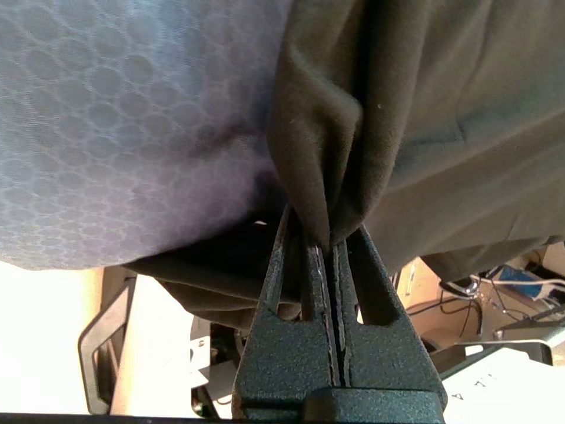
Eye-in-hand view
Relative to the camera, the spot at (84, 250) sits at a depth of 12.7 centimetres.
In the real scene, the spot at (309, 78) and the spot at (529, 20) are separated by 10.4 centimetres, point to point.
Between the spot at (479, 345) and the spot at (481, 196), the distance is 26.1 centimetres.
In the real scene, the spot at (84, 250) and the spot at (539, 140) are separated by 20.3 centimetres, point to point.
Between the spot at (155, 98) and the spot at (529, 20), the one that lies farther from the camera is the spot at (529, 20).
